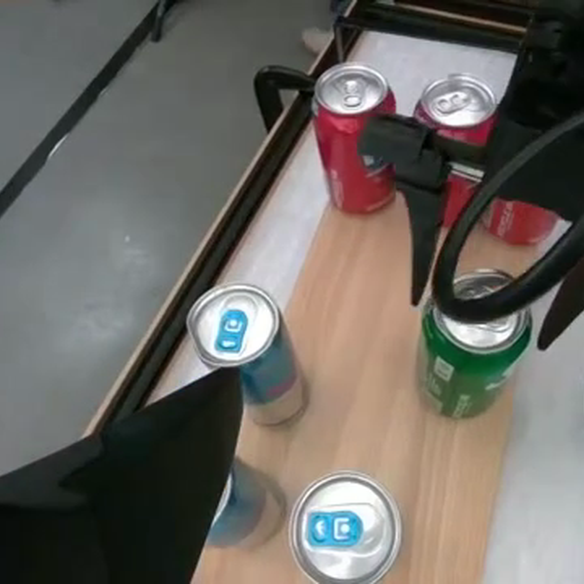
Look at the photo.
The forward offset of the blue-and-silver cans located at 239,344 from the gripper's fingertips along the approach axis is 0.162 m.
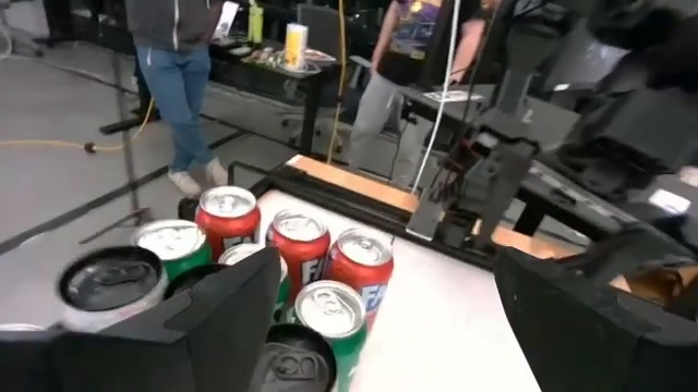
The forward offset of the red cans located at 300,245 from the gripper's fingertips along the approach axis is 0.198 m.
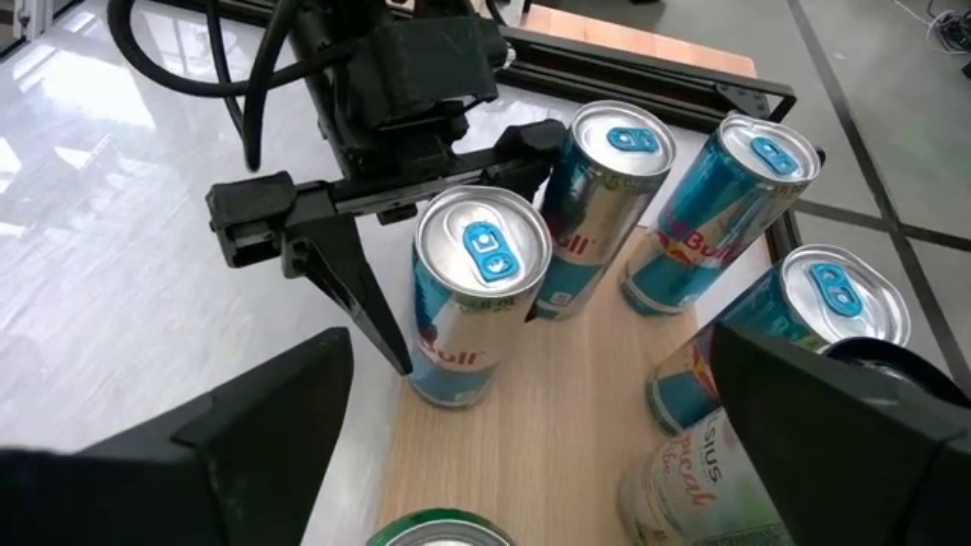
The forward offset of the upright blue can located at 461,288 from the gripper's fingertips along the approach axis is 0.079 m.
